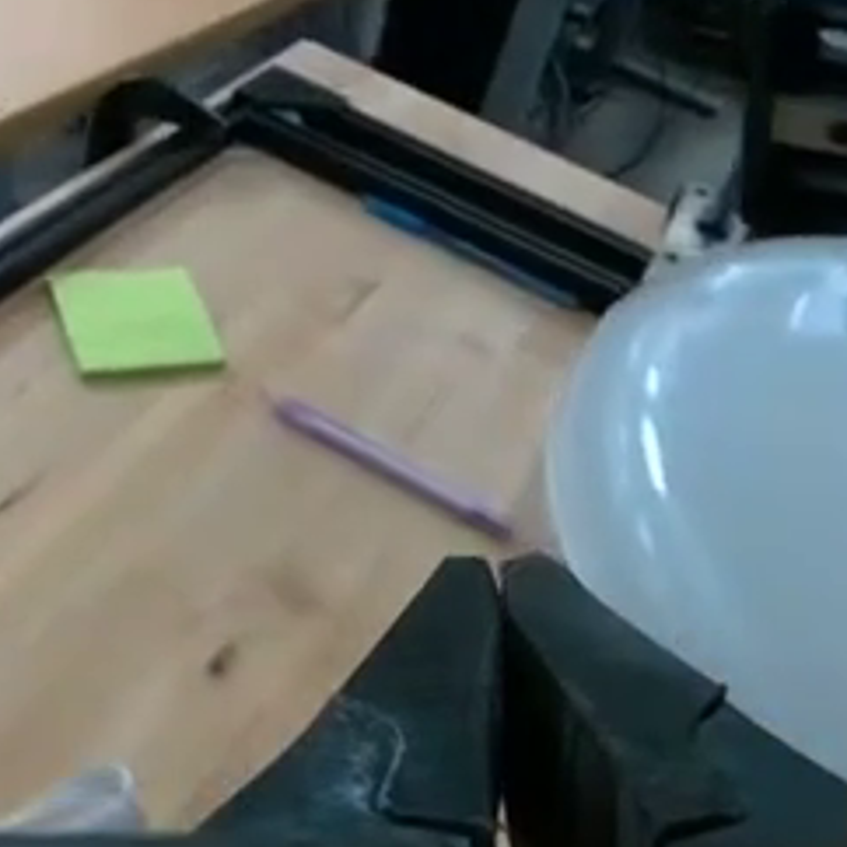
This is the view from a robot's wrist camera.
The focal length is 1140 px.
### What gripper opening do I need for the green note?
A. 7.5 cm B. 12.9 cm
A

